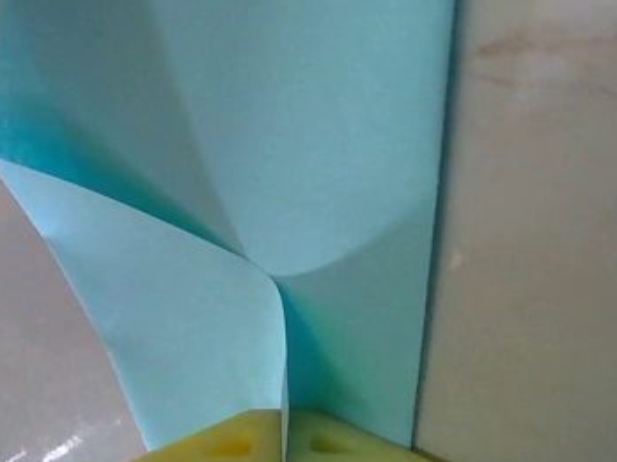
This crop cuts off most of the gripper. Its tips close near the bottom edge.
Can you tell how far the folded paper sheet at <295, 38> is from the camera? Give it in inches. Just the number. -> 3
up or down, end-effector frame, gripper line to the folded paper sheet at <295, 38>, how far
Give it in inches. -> 2 up
